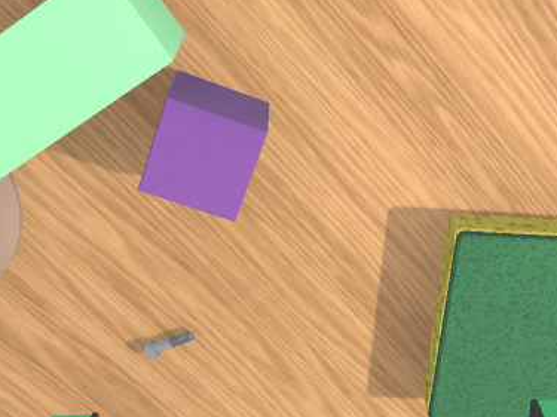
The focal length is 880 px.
[INFO] the cube at (x=205, y=146)/the bolt at (x=165, y=345) closer to camera: the cube
[INFO] camera range to the surface at (x=72, y=49): 0.310 m
[INFO] estimated 3D distance, the bolt at (x=165, y=345) to the sponge at (x=508, y=316): 0.154 m
[INFO] the block at (x=55, y=67) vs the surface at (x=434, y=272) nearer: the block at (x=55, y=67)
[INFO] far object the surface at (x=244, y=356) vs the surface at (x=242, y=168): the surface at (x=244, y=356)
[INFO] the sponge at (x=508, y=316) z distance from camera: 0.371 m
